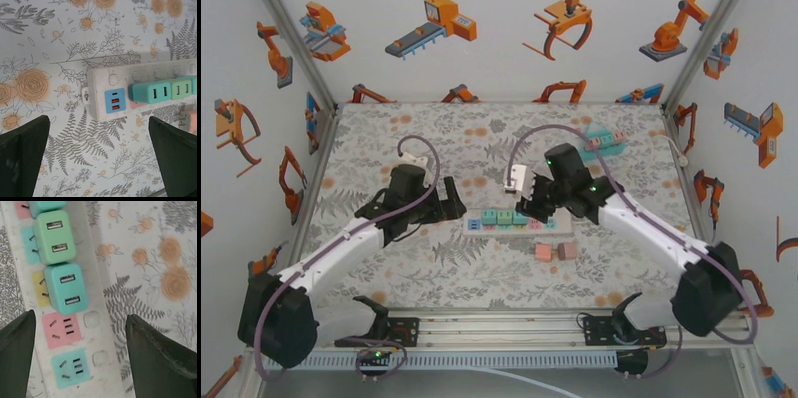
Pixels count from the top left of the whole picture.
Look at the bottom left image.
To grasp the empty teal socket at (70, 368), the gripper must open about 0.034 m.
